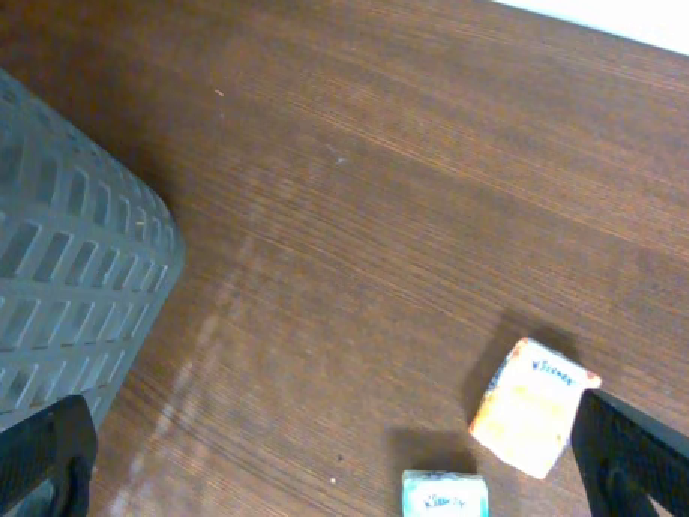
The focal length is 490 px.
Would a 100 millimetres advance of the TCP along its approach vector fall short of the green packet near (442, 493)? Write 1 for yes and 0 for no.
1
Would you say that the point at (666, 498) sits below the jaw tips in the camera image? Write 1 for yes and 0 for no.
1
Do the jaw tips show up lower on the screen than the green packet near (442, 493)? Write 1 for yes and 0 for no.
0
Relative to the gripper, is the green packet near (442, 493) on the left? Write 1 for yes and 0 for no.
0
